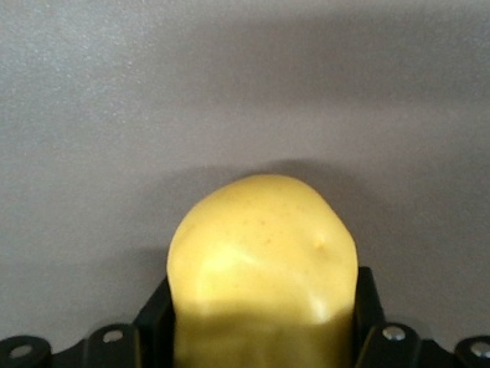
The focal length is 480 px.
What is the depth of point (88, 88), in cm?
14.8
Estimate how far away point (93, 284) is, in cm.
15.8
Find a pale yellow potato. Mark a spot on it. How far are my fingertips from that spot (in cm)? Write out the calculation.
Where the fingertips would meet: pixel (270, 313), depth ≈ 16.4 cm
Pale yellow potato: pixel (262, 262), depth ≈ 12.3 cm
Ahead = object depth − fingertip depth = 12.3 − 16.4 = -4.1 cm
Right of the fingertips ≈ 0.1 cm
Down from the fingertips ≈ -2.8 cm
Total distance = √(ahead² + right² + down²) = √((-4.1)² + 0.1² + (-2.8)²) = 5.0 cm
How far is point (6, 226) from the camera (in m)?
0.154
